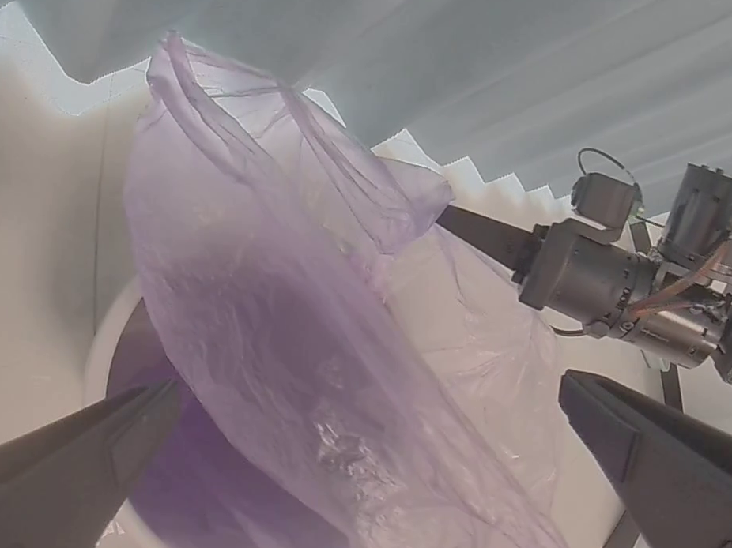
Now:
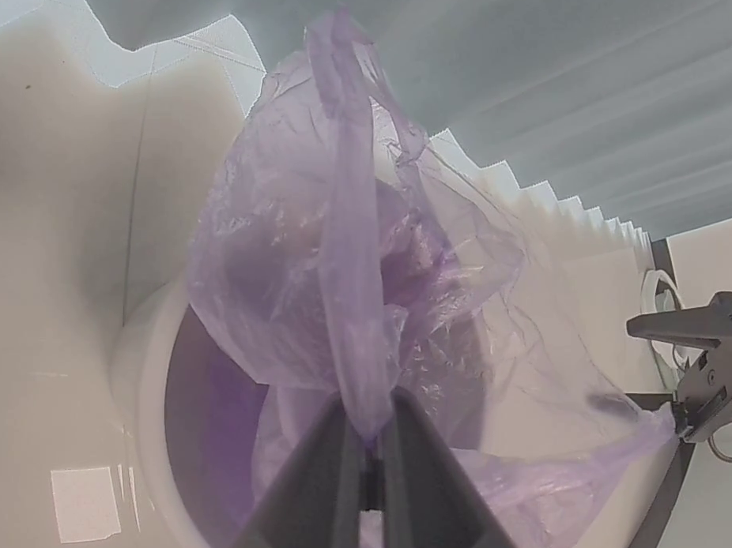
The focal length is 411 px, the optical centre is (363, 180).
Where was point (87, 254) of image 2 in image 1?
[58, 276]
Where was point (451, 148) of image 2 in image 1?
[411, 148]
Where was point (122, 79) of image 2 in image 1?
[82, 108]
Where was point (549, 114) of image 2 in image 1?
[506, 111]
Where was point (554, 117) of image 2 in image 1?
[511, 113]
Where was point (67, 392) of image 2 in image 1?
[48, 401]
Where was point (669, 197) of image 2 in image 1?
[647, 180]
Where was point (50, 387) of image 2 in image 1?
[32, 397]
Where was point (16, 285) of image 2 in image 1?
out of view
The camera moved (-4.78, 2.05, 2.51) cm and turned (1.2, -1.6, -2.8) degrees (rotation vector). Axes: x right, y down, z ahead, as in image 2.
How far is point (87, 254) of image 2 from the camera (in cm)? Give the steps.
Same point in image 1: (58, 276)
Lens distortion: too large to triangulate
Depth by eye ~ 32.7 cm
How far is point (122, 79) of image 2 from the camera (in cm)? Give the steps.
Same point in image 1: (82, 108)
Lens distortion: too large to triangulate
Depth by eye ~ 39.7 cm
